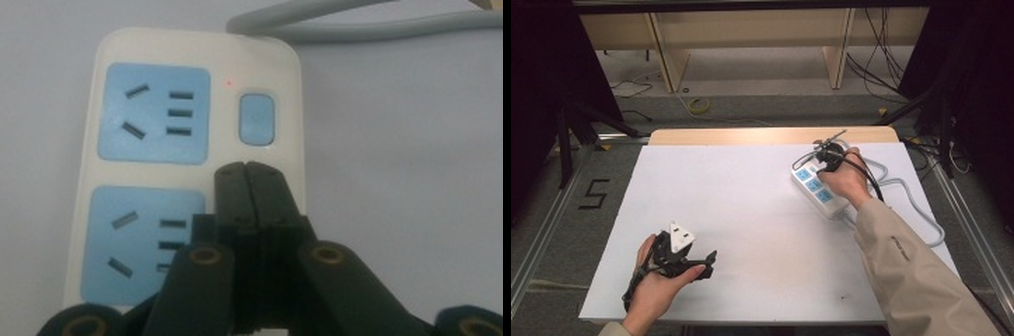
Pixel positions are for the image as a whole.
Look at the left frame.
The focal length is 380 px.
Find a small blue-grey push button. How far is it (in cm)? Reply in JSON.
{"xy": [256, 117], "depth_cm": 12.5}
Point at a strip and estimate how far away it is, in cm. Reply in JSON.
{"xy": [192, 135], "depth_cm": 12.1}
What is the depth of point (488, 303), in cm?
14.2
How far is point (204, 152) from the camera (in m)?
0.120
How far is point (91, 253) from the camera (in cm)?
10.9
